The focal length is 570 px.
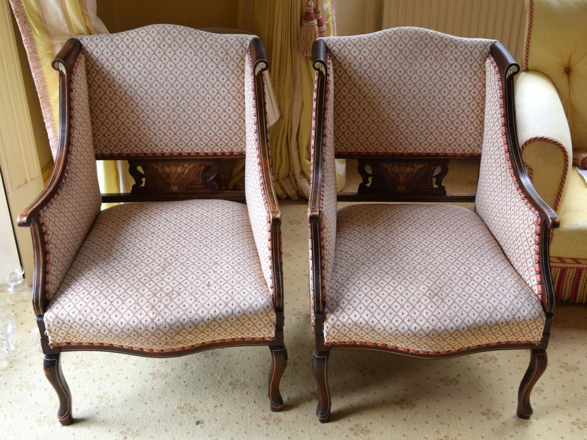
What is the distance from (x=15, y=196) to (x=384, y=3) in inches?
68.9

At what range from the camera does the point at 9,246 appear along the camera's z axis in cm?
196

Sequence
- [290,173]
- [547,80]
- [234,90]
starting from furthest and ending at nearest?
[290,173]
[547,80]
[234,90]

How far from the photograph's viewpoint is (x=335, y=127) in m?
1.62

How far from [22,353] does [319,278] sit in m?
1.01

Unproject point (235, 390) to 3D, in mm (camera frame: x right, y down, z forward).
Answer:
(-162, 471, 1579)

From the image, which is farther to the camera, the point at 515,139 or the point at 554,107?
the point at 554,107

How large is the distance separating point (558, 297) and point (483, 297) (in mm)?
721

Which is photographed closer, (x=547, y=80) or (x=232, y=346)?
(x=232, y=346)

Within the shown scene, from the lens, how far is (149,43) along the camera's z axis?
1.56 m

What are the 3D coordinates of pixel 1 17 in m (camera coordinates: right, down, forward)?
(-0.90, -0.62, 1.75)

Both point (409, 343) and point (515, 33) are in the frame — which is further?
point (515, 33)

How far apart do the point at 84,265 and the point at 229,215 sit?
1.32 feet

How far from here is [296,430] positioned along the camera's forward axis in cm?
145

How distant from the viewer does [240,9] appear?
2.40 meters

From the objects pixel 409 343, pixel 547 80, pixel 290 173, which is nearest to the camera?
pixel 409 343

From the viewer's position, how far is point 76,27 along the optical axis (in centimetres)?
175

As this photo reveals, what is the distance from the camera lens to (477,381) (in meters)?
1.60

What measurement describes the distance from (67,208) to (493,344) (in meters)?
1.05

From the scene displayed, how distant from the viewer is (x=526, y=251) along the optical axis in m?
1.33

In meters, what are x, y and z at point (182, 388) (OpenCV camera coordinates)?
(-0.31, 0.47, 1.58)

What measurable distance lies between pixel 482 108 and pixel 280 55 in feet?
3.28

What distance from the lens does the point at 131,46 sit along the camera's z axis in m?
1.56
